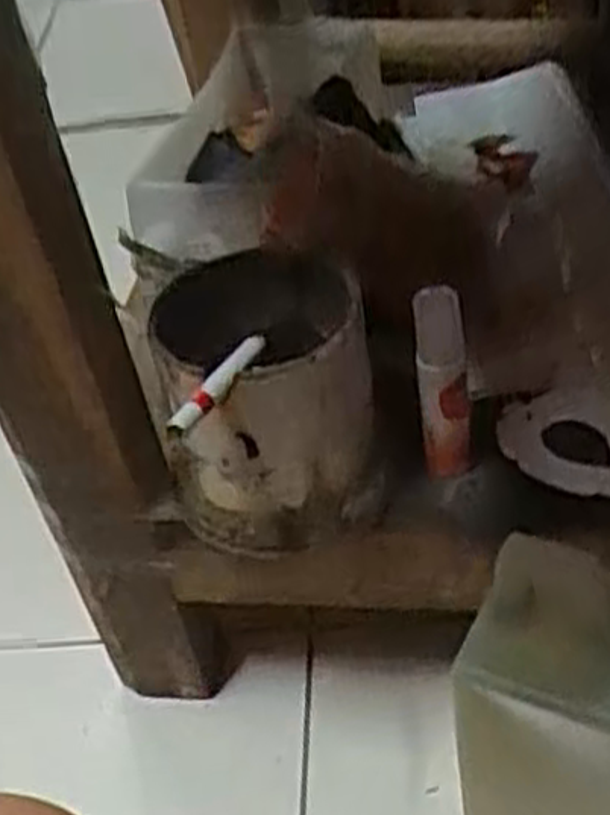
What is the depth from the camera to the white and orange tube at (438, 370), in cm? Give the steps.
Opposite edges: (434, 286), (453, 477)
Real span parallel to the image plane ≈ 7.6 cm
Span in pixels = √((453 − 434)² + (477 − 286)²) = 192 px
Focal length ≈ 1140 px
Depth = focal length × real span / span in pixels = 1140 × 7.6 / 192 = 45.1 cm
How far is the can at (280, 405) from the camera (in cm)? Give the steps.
Opposite edges: (258, 250), (258, 553)
Real span parallel to the image plane ≈ 12.2 cm
Span in pixels = 553 − 250 = 303 px
Depth = focal length × real span / span in pixels = 1140 × 12.2 / 303 = 45.9 cm
